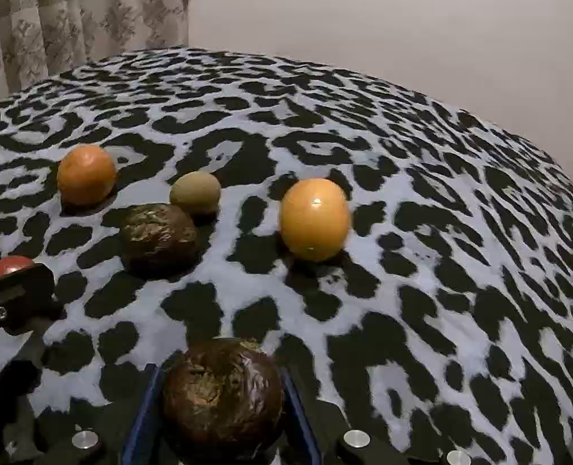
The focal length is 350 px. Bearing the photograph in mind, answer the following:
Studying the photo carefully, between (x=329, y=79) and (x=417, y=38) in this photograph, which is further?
(x=417, y=38)

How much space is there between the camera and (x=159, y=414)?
9.3 cm

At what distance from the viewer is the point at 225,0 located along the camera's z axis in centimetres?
101.0

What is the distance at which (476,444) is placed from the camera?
116 mm

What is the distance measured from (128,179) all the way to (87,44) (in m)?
0.813

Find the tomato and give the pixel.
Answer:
(11,266)

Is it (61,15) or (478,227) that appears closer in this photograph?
(478,227)

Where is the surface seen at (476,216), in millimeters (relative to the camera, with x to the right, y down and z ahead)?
(143, -17, 234)

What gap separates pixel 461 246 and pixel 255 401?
0.572 ft

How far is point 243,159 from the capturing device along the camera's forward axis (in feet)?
0.785

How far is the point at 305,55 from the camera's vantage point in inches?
41.93

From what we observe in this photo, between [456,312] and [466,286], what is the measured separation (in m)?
0.023

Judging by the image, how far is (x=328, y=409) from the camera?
0.087m

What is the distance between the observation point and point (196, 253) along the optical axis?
0.174m

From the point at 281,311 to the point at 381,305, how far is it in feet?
0.166

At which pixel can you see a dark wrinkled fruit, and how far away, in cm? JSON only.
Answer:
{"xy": [223, 397], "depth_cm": 9.1}

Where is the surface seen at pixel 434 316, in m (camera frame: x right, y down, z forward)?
(0.078, 0.040, 0.164)

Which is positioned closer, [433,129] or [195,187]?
[195,187]

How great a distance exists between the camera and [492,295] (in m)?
0.182
